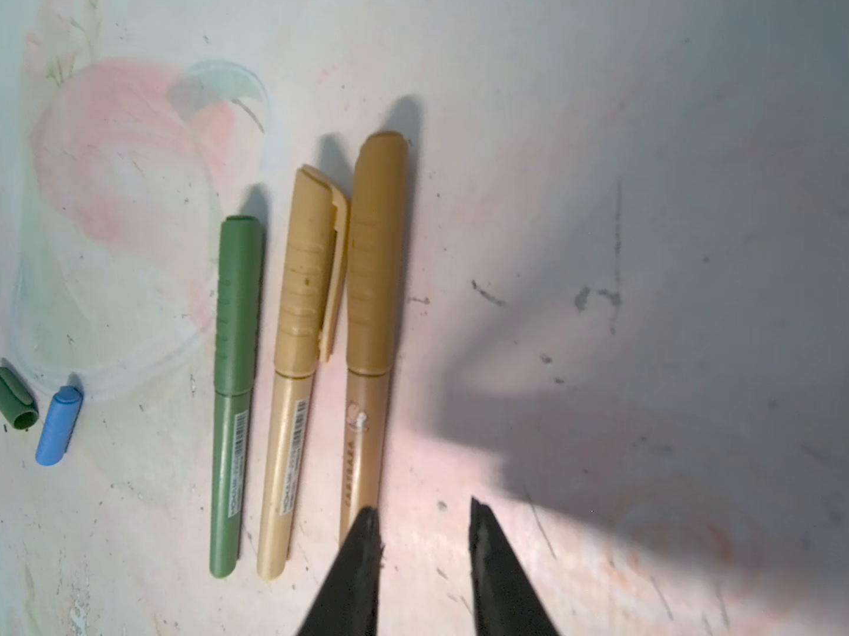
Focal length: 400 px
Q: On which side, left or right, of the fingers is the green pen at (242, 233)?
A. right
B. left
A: B. left
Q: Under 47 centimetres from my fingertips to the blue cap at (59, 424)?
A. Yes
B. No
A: A. Yes
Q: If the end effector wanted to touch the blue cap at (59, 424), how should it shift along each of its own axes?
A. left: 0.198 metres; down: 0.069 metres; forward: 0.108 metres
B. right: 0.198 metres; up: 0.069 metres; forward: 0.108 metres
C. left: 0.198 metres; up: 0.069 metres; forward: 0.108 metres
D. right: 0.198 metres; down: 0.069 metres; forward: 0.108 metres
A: A. left: 0.198 metres; down: 0.069 metres; forward: 0.108 metres
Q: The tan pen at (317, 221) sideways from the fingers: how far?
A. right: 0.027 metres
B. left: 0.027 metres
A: B. left: 0.027 metres
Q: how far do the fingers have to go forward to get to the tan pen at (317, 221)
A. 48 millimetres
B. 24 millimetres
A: A. 48 millimetres
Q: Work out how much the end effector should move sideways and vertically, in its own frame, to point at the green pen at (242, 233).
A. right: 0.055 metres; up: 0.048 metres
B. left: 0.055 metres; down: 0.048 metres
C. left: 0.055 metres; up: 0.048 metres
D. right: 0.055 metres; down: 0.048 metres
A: C. left: 0.055 metres; up: 0.048 metres
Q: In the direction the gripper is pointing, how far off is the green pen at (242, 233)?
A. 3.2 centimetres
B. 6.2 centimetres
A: B. 6.2 centimetres
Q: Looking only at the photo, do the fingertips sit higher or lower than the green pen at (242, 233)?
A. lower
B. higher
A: A. lower
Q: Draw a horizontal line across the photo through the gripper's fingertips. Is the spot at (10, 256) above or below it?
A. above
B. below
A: A. above
